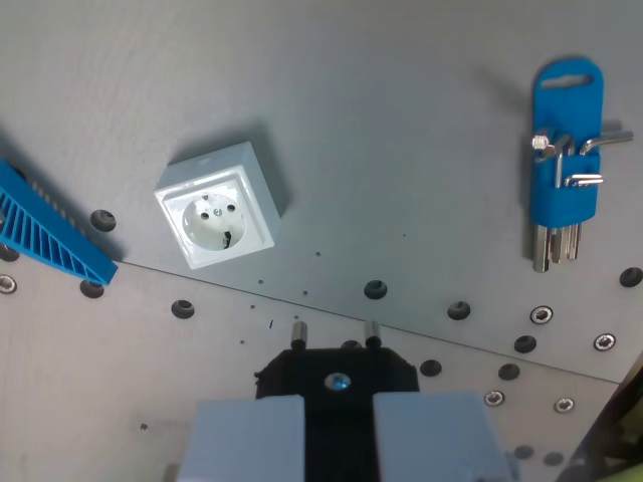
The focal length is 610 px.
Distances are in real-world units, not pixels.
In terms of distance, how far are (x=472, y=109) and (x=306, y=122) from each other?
111mm

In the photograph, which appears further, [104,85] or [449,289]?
[449,289]

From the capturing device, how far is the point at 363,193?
43.4cm

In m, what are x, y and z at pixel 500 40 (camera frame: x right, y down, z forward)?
(0.113, -0.125, 0.389)

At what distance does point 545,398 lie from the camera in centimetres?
51.7

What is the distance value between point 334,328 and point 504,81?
22.2 cm

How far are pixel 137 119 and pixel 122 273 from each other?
0.121 metres

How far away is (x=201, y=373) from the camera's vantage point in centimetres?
50.5

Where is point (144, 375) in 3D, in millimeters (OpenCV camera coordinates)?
(-147, 113, 506)

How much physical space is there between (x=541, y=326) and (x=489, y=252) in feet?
0.270

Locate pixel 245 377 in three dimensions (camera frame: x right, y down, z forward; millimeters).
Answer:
(-63, 115, 506)

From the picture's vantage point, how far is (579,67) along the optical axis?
1.288 feet

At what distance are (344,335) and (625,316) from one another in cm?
22.1

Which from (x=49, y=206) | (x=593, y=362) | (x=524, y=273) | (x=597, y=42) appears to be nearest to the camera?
(x=597, y=42)

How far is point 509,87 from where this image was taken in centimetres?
40.2

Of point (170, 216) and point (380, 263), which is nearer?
point (170, 216)

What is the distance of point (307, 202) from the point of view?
437 mm

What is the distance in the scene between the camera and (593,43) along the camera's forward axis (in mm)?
389

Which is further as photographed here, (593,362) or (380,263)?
(593,362)

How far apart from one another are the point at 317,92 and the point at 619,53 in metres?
0.194

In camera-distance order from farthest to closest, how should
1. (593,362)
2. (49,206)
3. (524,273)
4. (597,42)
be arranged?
(593,362) → (524,273) → (49,206) → (597,42)

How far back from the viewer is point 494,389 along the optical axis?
20.24 inches

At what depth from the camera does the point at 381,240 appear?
1.481 ft
